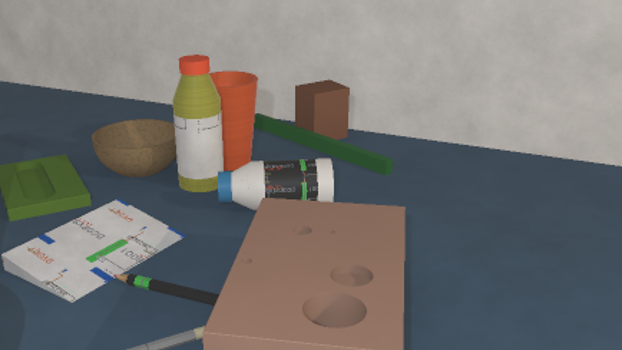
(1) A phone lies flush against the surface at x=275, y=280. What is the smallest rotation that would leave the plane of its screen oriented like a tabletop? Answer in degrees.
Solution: 0
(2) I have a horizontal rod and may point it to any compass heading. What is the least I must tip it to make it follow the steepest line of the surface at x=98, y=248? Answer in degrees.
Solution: 10
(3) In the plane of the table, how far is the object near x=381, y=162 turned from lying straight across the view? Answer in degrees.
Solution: 45
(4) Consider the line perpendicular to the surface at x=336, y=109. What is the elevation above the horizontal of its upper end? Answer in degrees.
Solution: 0
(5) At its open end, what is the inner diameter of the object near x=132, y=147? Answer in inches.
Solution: 3.7
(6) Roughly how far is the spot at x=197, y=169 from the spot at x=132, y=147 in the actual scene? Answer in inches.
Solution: 5.3
